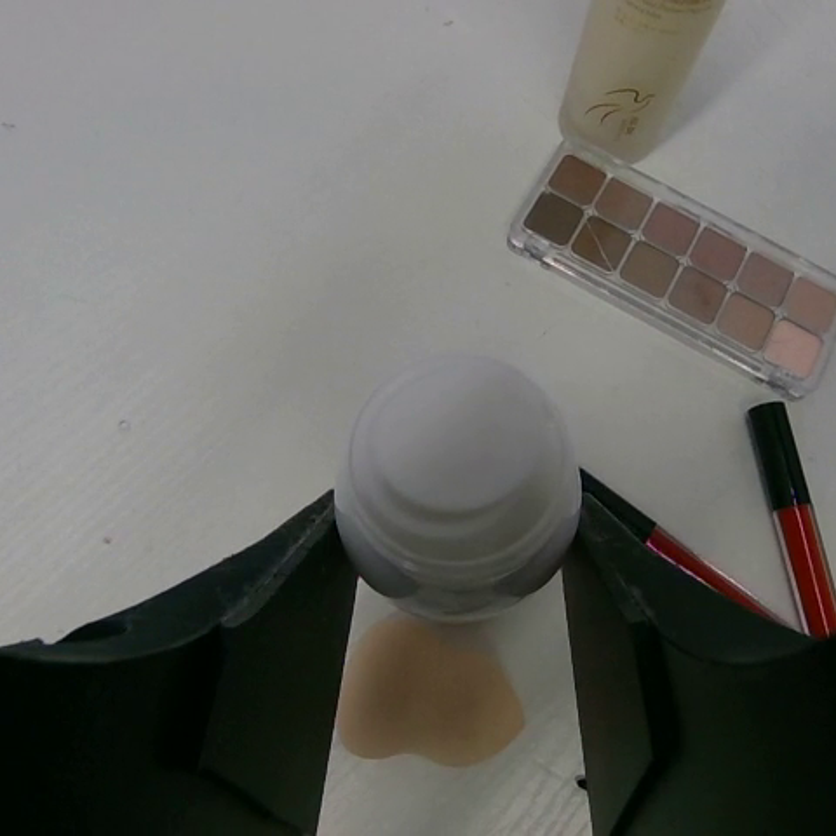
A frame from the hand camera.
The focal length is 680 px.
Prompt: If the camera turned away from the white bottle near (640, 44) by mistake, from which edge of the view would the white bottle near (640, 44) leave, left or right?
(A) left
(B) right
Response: (B)

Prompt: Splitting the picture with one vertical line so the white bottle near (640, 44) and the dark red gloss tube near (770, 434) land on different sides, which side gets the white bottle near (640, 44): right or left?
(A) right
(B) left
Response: (B)

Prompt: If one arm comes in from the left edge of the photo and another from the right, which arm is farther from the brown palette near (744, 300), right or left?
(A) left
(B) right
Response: (A)

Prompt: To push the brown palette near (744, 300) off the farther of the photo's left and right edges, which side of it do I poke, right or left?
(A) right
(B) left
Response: (A)

